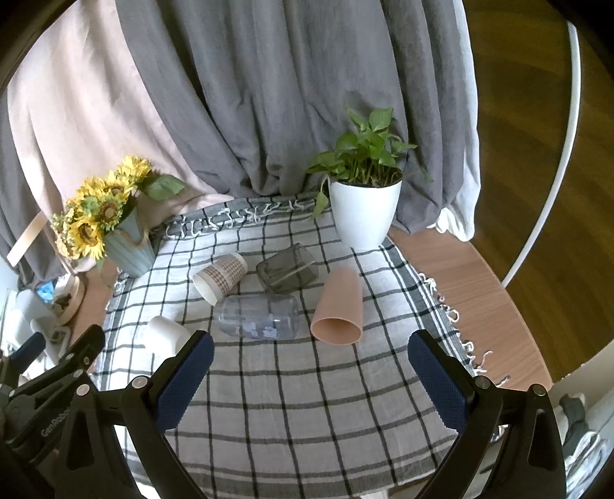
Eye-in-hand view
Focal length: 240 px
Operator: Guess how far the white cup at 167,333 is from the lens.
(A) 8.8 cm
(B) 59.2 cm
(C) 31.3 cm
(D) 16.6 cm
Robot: (C) 31.3 cm
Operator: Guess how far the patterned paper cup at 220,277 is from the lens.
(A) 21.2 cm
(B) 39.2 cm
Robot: (B) 39.2 cm
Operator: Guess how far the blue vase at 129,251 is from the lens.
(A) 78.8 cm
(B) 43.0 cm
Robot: (B) 43.0 cm
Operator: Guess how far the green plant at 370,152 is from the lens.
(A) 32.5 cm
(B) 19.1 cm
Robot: (A) 32.5 cm
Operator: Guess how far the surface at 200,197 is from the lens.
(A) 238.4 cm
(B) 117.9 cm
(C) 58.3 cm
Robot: (C) 58.3 cm
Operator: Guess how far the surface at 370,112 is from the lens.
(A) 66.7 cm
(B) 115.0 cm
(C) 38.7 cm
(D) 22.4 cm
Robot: (C) 38.7 cm
